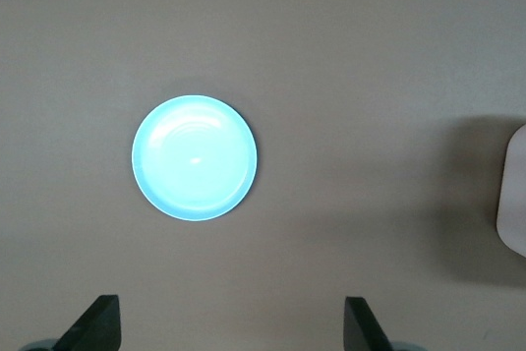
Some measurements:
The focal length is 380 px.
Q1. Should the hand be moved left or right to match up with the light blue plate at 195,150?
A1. left

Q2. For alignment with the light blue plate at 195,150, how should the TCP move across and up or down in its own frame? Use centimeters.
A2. 8.2 centimetres to the left; 6.1 centimetres up

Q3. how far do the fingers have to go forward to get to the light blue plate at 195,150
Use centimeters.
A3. 42.0 centimetres

